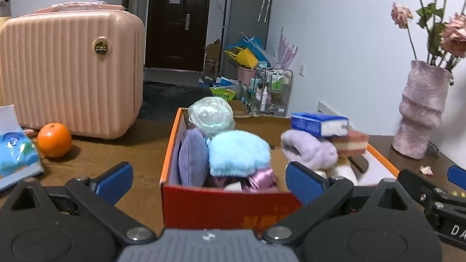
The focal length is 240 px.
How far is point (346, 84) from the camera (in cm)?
114.6
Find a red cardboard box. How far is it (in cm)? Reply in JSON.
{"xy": [189, 208], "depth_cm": 22.9}
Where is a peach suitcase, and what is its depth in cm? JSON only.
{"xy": [71, 62], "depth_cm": 35.1}
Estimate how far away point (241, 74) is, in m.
2.699
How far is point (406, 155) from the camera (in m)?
0.443
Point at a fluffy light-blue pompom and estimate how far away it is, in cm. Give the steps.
Position in the image: (237, 153)
Edge pixels: (209, 153), (270, 153)
Span in pixels = 270 − 209 = 61 px
Real span ≈ 7.7 cm
Depth = focal length × real span ÷ span in pixels = 240 × 7.7 ÷ 61 = 30.3 cm
